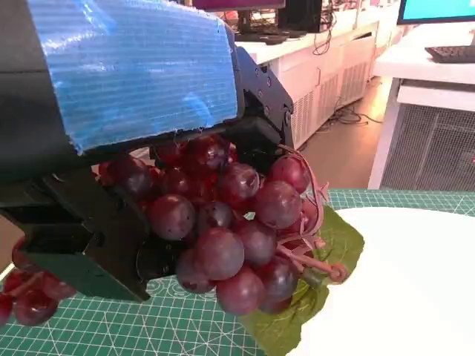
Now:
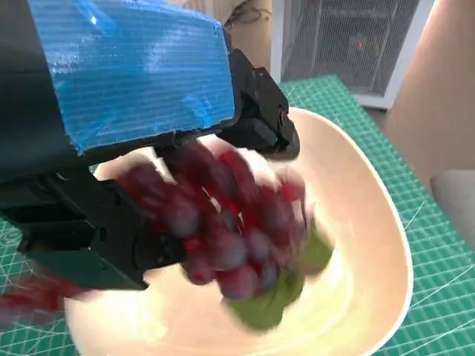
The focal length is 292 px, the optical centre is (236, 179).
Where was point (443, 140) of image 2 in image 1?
out of view
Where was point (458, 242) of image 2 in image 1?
out of view
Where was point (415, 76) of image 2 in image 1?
out of view
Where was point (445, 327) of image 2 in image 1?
out of view
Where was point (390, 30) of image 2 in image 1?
out of view
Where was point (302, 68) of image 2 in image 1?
[405, 176]
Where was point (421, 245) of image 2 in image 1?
out of view
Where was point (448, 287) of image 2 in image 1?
out of view
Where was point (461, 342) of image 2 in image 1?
out of view
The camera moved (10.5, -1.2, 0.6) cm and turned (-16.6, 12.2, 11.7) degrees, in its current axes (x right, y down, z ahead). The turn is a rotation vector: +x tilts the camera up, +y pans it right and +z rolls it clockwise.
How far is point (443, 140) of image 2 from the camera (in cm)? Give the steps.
Match in image 1: out of view, so can't triangulate
Depth by eye ≈ 111.1 cm
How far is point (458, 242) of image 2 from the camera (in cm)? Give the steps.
Match in image 1: out of view, so can't triangulate
Depth by eye ≈ 24.9 cm
